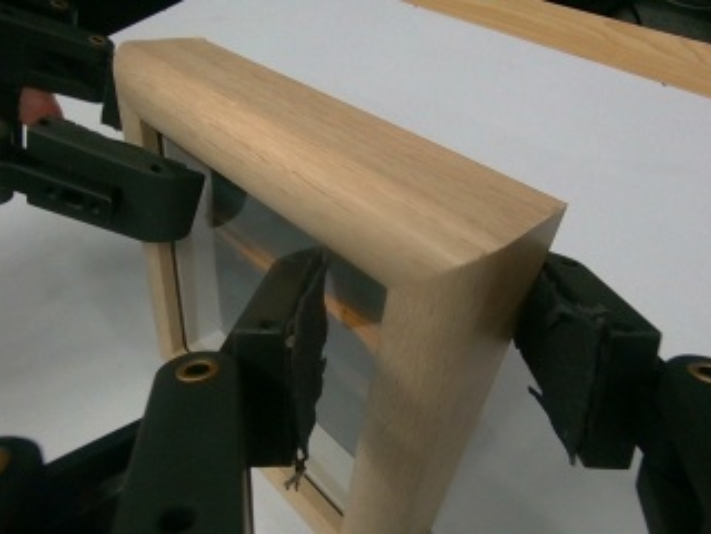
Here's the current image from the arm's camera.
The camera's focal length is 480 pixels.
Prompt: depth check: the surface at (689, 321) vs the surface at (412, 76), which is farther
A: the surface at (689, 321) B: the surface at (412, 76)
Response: B

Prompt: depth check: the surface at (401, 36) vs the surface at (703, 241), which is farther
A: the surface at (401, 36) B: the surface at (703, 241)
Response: A

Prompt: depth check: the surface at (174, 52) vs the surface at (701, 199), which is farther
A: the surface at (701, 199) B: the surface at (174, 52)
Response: A

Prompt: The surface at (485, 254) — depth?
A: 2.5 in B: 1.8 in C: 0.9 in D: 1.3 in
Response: A

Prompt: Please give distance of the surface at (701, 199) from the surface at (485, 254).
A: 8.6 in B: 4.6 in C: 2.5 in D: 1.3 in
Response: A

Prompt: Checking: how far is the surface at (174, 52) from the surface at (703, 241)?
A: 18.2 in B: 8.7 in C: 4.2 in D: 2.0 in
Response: B

